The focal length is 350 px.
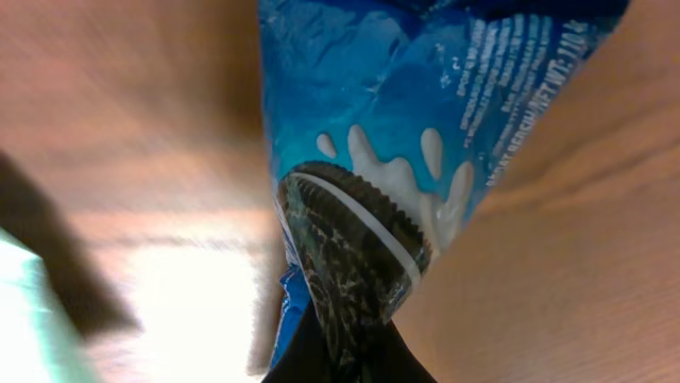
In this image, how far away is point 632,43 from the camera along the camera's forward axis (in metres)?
0.180

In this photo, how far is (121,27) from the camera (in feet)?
0.410

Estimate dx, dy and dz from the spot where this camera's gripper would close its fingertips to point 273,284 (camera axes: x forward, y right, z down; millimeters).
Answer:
(66, -29, 9)

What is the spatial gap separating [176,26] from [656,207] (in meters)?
0.280

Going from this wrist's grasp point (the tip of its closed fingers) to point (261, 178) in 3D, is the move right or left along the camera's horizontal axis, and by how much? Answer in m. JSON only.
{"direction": "left", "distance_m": 0.032}

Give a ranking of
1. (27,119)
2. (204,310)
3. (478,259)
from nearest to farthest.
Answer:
1. (27,119)
2. (204,310)
3. (478,259)

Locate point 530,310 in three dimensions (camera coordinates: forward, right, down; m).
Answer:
(0.204, 0.116, 0.072)

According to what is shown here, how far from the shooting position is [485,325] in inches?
7.78

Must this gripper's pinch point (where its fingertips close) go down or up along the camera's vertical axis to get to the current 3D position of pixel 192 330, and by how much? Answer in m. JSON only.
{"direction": "down", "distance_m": 0.029}

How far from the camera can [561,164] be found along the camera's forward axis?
0.186m

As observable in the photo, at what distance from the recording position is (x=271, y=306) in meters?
0.163

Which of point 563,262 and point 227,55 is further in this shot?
point 563,262

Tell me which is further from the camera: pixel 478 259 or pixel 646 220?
pixel 646 220

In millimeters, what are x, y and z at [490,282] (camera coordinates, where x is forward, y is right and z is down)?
(192, 86, 52)

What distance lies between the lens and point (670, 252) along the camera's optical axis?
223 mm

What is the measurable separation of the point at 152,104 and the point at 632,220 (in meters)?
0.269

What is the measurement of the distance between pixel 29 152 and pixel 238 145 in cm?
7.5

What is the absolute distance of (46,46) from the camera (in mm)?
121

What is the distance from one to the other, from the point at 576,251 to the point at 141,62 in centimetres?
24.3

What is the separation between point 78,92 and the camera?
126 mm

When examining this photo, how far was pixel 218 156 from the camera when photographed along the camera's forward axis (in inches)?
5.62

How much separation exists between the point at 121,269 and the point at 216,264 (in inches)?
1.49

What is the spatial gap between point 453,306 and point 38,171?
7.86 inches

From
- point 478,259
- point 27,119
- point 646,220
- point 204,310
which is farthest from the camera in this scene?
point 646,220

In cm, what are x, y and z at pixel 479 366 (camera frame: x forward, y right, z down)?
(20.4, 8.5, 10.5)

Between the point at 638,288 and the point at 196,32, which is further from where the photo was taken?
the point at 638,288

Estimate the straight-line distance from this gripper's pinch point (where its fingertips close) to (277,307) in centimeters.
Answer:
7.8
